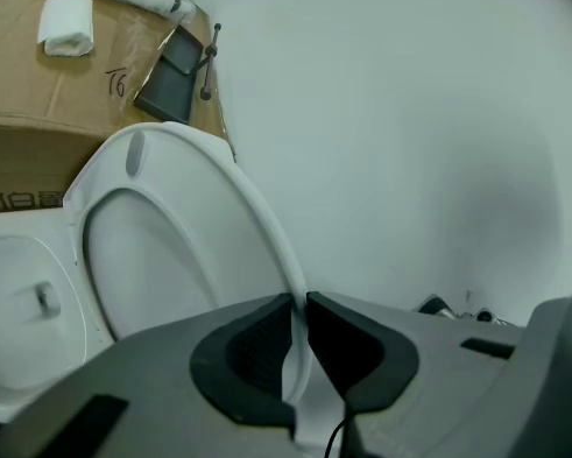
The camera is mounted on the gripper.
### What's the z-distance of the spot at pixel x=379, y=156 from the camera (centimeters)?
Looks like 26 centimeters.

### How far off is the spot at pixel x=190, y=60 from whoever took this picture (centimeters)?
Estimated at 25 centimeters.

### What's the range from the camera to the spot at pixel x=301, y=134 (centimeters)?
Depth: 30 centimeters.

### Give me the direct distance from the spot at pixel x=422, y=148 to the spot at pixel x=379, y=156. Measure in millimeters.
I get 80 millimeters.

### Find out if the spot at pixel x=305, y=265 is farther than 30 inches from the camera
no

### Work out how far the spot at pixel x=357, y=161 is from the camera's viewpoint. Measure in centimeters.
Maybe 28 centimeters.

